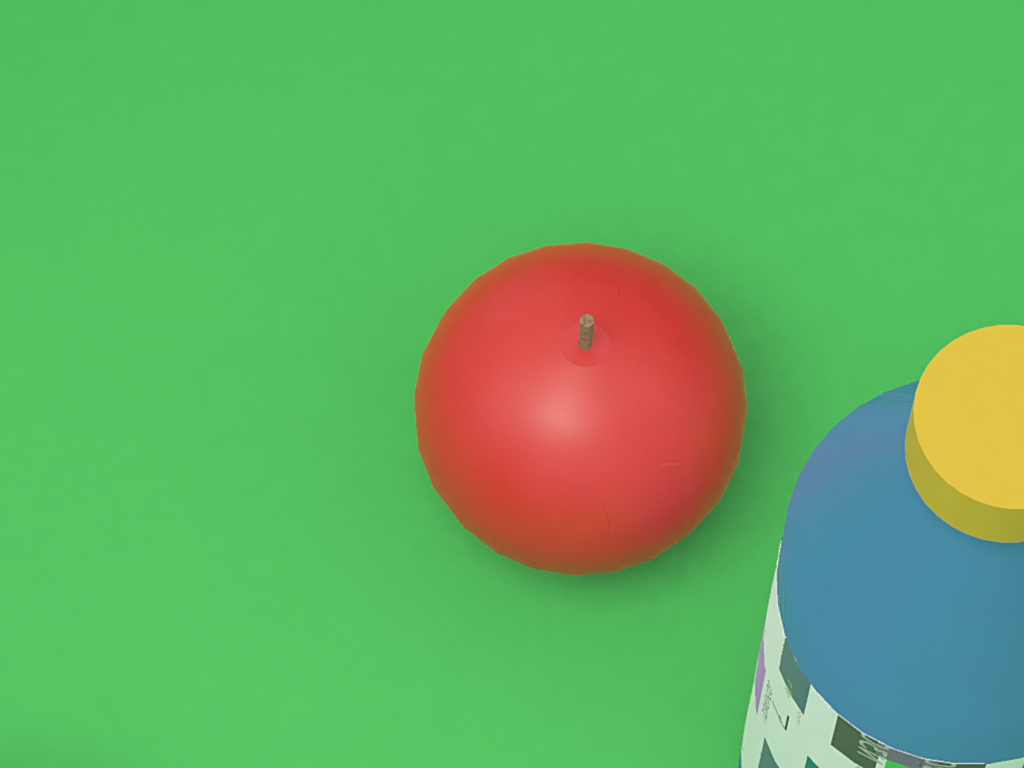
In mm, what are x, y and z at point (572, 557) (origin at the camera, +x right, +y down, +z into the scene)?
(11, 32, 776)

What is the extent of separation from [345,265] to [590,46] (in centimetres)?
6.9

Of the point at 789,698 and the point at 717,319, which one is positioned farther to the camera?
the point at 717,319

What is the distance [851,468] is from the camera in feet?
2.196

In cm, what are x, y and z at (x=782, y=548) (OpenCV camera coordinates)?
(4.3, 2.6, 68.6)

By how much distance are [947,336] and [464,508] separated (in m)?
0.111

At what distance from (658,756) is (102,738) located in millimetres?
103

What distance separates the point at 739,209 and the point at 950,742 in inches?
7.44

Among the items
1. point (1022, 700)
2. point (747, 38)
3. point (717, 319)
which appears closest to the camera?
point (1022, 700)

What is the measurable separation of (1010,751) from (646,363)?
0.118 meters

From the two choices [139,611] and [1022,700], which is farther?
[139,611]

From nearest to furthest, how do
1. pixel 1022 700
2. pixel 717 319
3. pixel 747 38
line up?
pixel 1022 700 → pixel 717 319 → pixel 747 38

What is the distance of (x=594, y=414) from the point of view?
0.762 m

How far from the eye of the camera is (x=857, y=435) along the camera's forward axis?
0.676 metres

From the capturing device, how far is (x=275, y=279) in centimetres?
83.3

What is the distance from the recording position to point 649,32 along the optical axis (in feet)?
2.810

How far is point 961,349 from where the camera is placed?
638 millimetres

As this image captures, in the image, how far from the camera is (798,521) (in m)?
0.679

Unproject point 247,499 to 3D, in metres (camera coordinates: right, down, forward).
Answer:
(-0.050, 0.022, 0.813)

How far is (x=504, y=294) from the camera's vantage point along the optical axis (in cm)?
77.5

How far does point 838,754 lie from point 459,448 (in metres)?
0.106

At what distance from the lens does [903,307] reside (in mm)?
832
